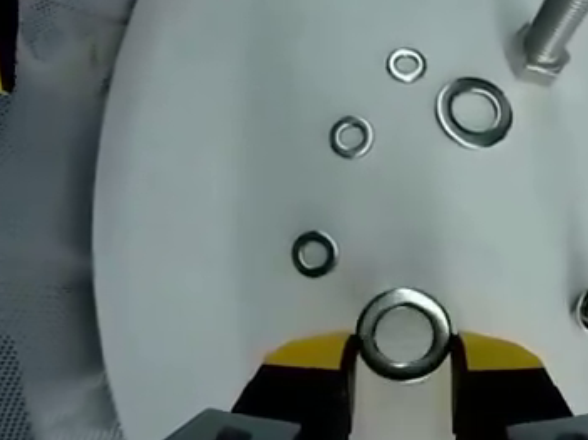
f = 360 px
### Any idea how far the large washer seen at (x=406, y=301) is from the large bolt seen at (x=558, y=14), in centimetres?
12.9cm

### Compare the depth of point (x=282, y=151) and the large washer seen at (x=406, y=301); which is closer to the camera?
The large washer seen at (x=406, y=301)

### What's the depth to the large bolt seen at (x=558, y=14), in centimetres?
9.1cm

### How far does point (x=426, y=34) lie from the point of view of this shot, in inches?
5.8in

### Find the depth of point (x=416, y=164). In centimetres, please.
14.0cm

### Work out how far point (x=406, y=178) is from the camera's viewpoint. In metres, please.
0.140m

